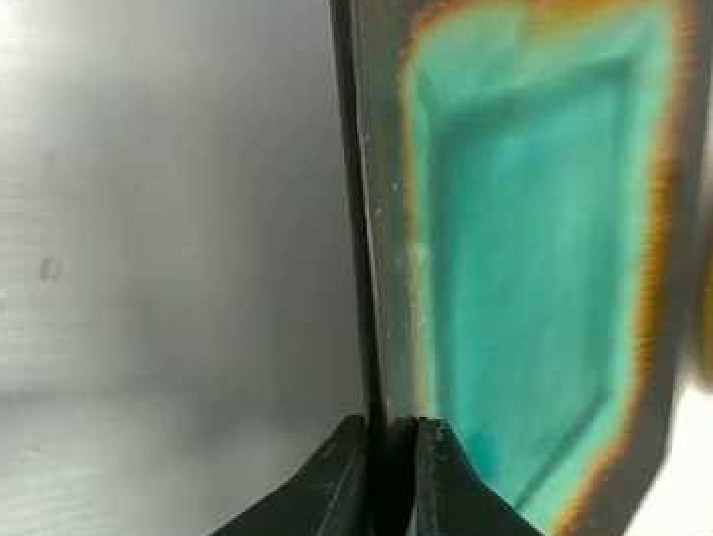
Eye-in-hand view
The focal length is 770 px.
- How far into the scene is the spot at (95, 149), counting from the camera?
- 15.6 centimeters
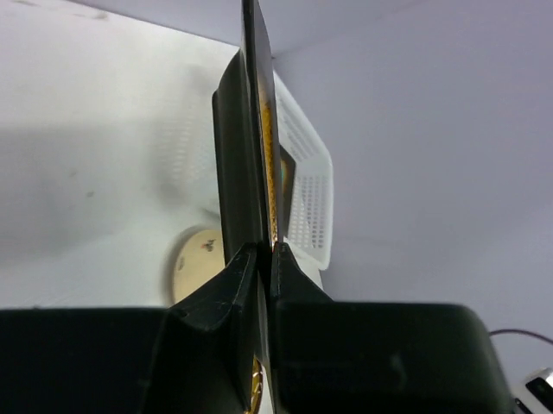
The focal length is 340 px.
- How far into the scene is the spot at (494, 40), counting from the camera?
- 62.7 centimeters
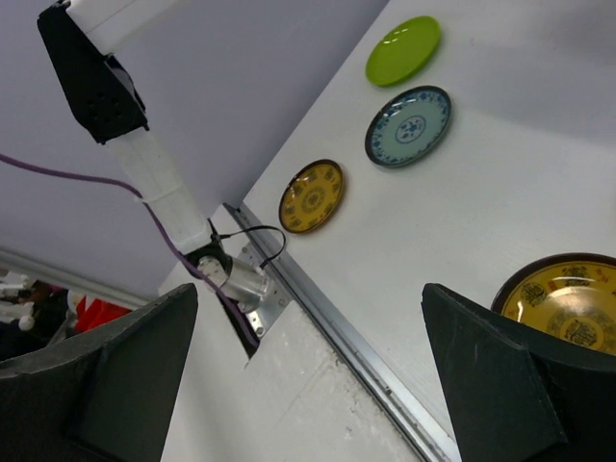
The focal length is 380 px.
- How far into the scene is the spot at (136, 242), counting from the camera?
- 83.3 centimeters
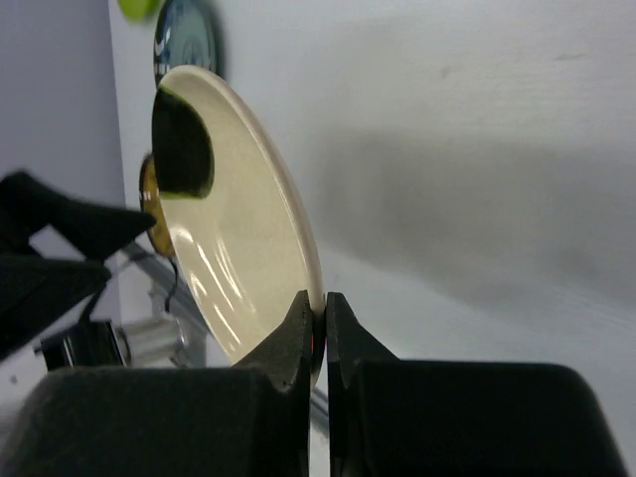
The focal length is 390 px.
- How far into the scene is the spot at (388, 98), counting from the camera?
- 24.8 centimeters
